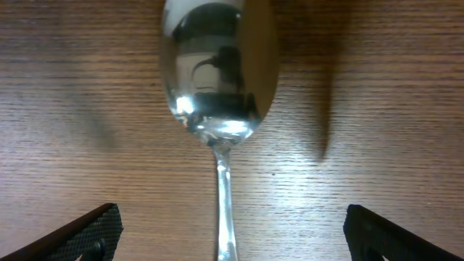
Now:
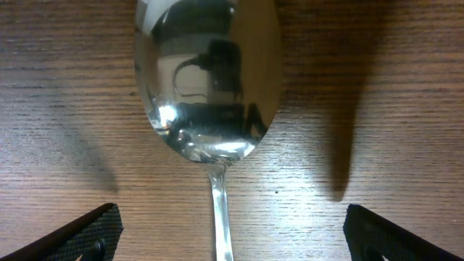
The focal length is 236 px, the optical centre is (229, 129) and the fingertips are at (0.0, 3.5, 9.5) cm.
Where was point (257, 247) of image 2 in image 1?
[255, 226]
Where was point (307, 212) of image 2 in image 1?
[300, 193]
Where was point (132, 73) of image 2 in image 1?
[154, 67]
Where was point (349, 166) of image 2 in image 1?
[336, 151]
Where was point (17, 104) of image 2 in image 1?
[54, 92]
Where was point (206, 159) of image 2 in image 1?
[213, 141]
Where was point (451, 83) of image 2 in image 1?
[419, 81]
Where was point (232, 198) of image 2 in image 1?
[234, 179]
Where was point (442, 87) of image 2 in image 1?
[412, 84]
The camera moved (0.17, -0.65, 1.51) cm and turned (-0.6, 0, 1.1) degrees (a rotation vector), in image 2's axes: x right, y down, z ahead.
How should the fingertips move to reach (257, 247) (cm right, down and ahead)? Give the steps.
Same point in image 1: (255, 226)
Lens distortion: small
Without the rotation = (255, 226) rotated by (0.6, 0, -1.1) degrees = (257, 223)
Parallax in y = 223 − 247 = -24 px
Pixels from centre = 223 − 129 = 94 px
Depth = (focal length × move down − pixels from centre × move ahead) ÷ parallax = (236 × (-0.65) − 94 × 1.51) ÷ (-24) = (-153.4 − 141.94) ÷ (-24) = -295.34 ÷ (-24) = 12.3 cm
Right of the camera = (x − centre x) × depth ÷ focal length = (257 − 229) × 12.3 ÷ 236 = 1.5 cm
Down from the camera = (y − centre y) × depth ÷ focal length = (247 − 129) × 12.3 ÷ 236 = 6.2 cm
Offset = (right, down, depth) − fingertips = (1.5, 6.2, 12.3) − (0.0, 3.5, 9.5) = (1.5, 2.7, 2.8) cm
Is that point where the fingertips would close? no
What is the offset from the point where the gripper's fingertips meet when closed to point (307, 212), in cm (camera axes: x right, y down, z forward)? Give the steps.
Same point in image 1: (300, 193)
Lens distortion: small
Without the rotation = (300, 193) rotated by (0.6, 0, -1.1) degrees = (301, 189)
Parallax in y = 189 − 212 = -23 px
Pixels from centre = 189 − 129 = 60 px
Depth = (focal length × move down − pixels from centre × move ahead) ÷ parallax = (236 × (-0.65) − 60 × 1.51) ÷ (-23) = (-153.4 − 90.6) ÷ (-23) = -244 ÷ (-23) = 10.6 cm
Right of the camera = (x − centre x) × depth ÷ focal length = (307 − 229) × 10.6 ÷ 236 = 3.5 cm
Down from the camera = (y − centre y) × depth ÷ focal length = (212 − 129) × 10.6 ÷ 236 = 3.7 cm
Offset = (right, down, depth) − fingertips = (3.5, 3.7, 10.6) − (0.0, 3.5, 9.5) = (3.5, 0.2, 1.1) cm
Is that point where the fingertips would close? maybe
